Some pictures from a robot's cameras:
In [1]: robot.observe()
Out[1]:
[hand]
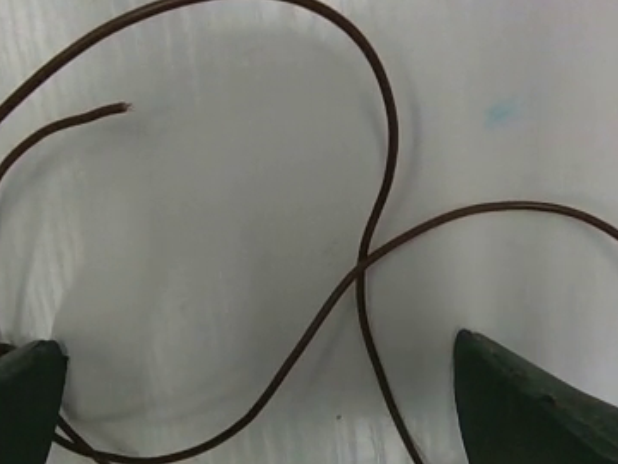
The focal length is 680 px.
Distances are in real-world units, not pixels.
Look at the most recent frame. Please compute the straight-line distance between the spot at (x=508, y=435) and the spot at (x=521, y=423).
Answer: roughly 0.7 cm
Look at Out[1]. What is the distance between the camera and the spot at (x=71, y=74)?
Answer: roughly 14.0 cm
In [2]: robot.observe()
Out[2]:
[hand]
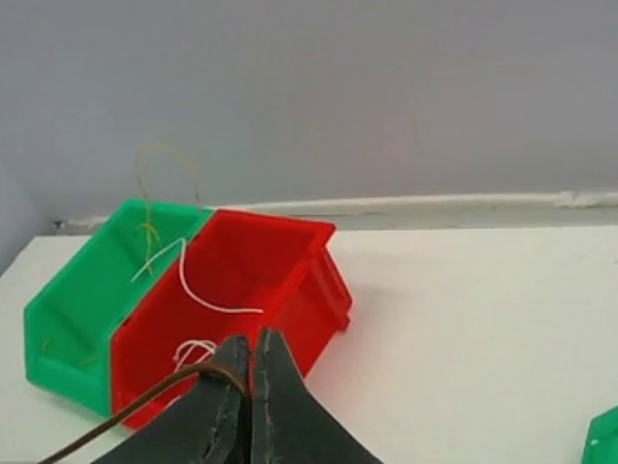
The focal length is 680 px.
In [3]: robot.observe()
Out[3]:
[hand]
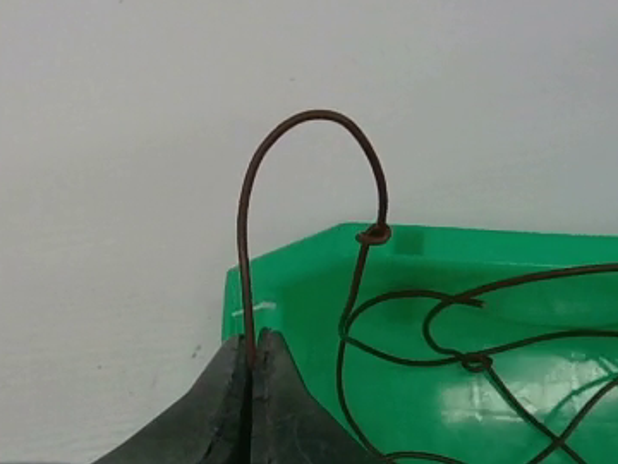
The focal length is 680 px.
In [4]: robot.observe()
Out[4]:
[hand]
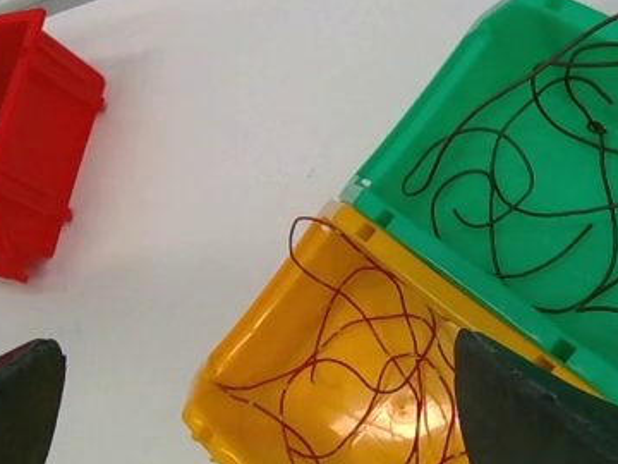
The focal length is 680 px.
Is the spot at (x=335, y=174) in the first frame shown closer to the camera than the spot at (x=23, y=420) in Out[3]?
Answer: yes
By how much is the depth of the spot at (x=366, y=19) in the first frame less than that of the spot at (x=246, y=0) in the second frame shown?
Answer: 39.2 cm
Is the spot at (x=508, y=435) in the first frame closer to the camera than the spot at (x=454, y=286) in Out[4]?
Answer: yes
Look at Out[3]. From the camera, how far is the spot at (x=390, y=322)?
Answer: roughly 22.7 cm
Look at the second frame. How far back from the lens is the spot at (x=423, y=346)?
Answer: roughly 47.5 cm
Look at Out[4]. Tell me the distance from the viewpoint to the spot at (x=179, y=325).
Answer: roughly 41.0 cm
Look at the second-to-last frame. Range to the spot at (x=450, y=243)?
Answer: roughly 16.5 cm
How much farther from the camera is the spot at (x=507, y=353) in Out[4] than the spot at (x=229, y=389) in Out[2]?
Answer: 2.1 cm
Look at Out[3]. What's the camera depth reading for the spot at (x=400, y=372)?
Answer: roughly 22.5 cm
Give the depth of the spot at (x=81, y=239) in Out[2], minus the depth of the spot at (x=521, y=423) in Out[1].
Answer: 66.9 cm
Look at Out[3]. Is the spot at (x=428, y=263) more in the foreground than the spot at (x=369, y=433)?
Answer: yes
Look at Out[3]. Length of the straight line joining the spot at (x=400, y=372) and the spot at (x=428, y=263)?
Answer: roughly 7.3 cm
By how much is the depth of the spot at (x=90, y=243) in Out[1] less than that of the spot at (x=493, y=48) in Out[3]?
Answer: 12.5 cm
